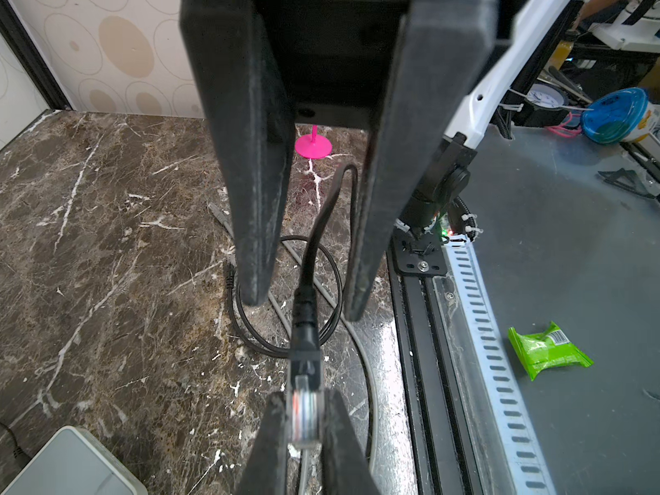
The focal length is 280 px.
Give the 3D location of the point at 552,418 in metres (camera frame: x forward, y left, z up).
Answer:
(0.318, -0.233, -0.169)

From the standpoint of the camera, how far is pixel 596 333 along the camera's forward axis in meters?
0.38

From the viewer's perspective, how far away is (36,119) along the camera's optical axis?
0.54 meters

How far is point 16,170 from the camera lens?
43.7cm

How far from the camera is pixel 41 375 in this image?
27.3cm

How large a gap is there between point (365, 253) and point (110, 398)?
0.34 meters

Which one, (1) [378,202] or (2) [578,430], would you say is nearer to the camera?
(1) [378,202]

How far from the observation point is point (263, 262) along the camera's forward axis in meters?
0.09

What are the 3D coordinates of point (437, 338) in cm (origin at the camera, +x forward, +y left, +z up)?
(35.6, -13.0, -10.4)

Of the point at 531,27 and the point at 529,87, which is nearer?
the point at 531,27

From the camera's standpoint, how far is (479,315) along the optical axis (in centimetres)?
37.8

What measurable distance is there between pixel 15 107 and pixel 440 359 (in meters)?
0.89

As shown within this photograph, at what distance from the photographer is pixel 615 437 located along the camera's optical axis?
316mm

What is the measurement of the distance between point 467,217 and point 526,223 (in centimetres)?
9.7

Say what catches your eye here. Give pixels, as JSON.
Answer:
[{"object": "clear-tipped black network plug", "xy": [303, 417]}]

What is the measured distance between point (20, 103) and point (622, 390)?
108.5cm

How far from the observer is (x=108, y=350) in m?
0.30

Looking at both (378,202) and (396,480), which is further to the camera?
(396,480)
